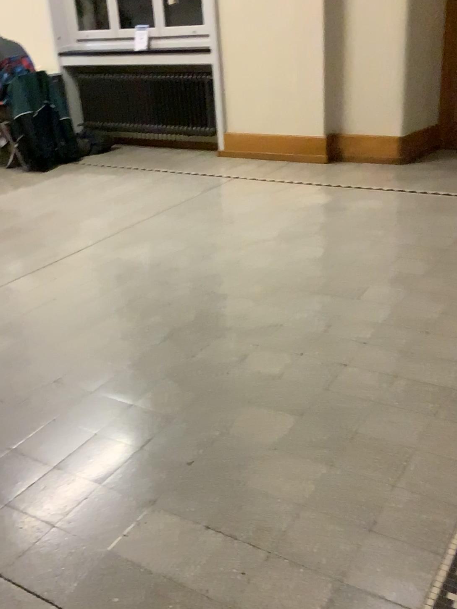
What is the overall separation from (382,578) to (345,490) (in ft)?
1.12

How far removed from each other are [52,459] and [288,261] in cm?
192

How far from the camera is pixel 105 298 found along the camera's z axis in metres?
3.41

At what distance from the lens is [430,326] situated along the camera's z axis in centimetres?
287

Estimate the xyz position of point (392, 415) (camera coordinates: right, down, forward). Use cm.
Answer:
(57, 38, 230)

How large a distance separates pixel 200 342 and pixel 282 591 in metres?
1.39

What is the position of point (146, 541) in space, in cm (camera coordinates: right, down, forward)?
(-23, 65, 183)

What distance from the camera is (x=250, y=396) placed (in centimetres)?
247

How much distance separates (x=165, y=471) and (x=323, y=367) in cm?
82

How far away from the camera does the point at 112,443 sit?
226 cm

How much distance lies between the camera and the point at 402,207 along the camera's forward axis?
175 inches

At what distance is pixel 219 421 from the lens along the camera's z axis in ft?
7.65

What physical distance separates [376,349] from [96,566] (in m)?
1.45

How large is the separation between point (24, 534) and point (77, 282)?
6.34 feet

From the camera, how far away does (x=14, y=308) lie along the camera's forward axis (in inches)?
134

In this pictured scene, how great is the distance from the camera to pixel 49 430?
235 cm

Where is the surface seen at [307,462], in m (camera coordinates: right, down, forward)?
(0.25, 0.50, 2.10)

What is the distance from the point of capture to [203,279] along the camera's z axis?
140 inches
